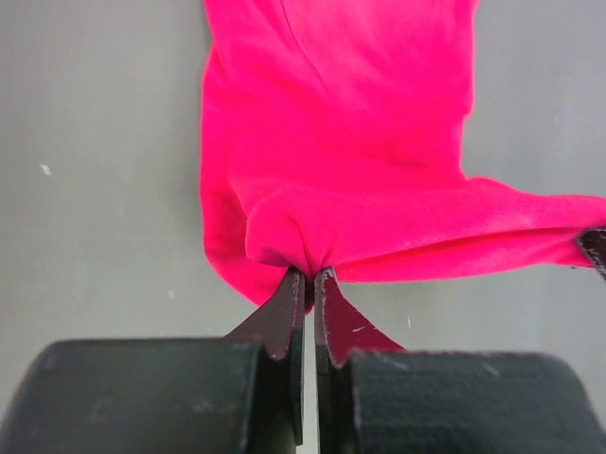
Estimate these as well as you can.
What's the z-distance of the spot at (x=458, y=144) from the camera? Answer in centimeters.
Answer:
Maybe 32.0 cm.
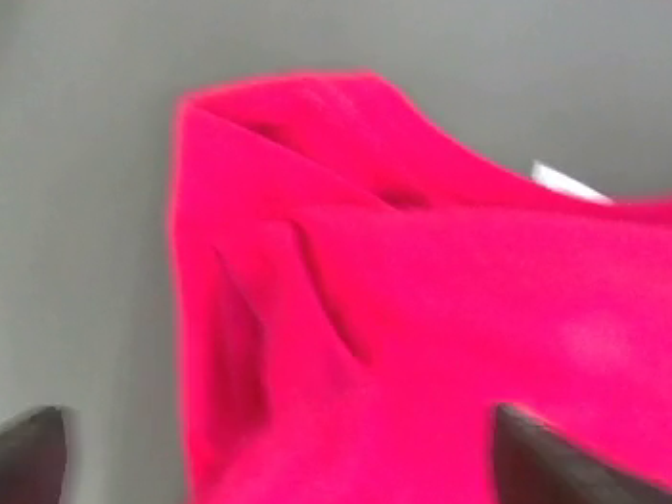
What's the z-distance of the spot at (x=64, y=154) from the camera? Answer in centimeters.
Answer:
Maybe 22.7 cm.
